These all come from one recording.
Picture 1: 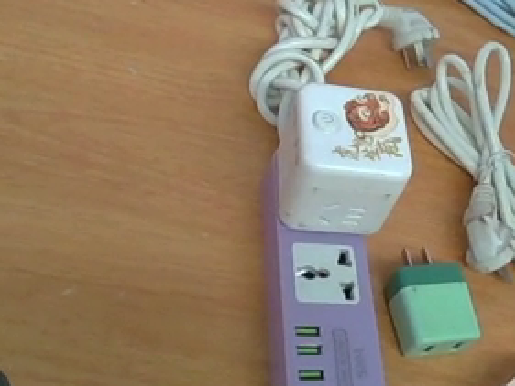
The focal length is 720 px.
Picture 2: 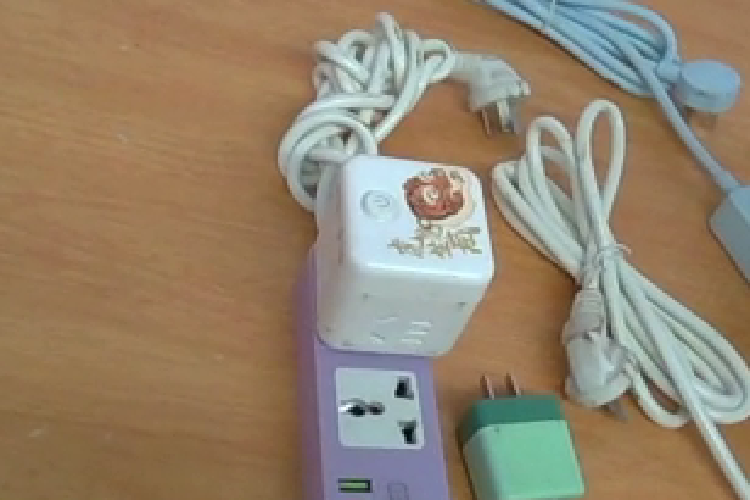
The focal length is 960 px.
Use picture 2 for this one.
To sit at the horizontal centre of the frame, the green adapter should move left.
